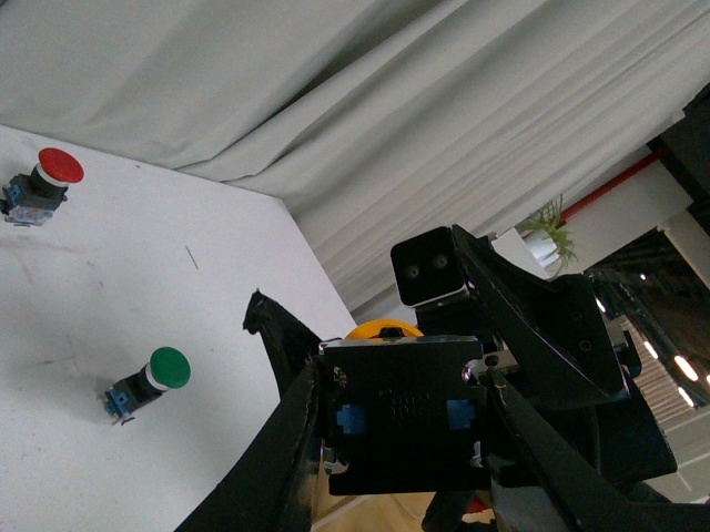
Q1. how far between point (595, 500) and point (24, 74)
a) 53 centimetres
b) 109 centimetres
c) 76 centimetres
d) 157 centimetres
A1. a

Q2. How far does point (476, 58) lie from the point of view of this shot?
a) 150 centimetres
b) 44 centimetres
c) 81 centimetres
d) 278 centimetres
A2. c

Q3. Hey, which is nearer the camera, point (440, 409) or point (24, 74)?
a) point (24, 74)
b) point (440, 409)
A3. b

Q4. From the camera, how far is point (483, 126)?
a) 94 centimetres
b) 48 centimetres
A4. a

Q5. What's the range from the camera to point (503, 401)?
a) 4 centimetres
b) 8 centimetres
A5. b

Q6. What's the camera depth reading for point (595, 500)?
a) 22 centimetres
b) 6 centimetres
c) 12 centimetres
A6. b

Q7. what's the real distance point (503, 401) to point (476, 58)
a) 86 centimetres
b) 161 centimetres
c) 300 centimetres
A7. a

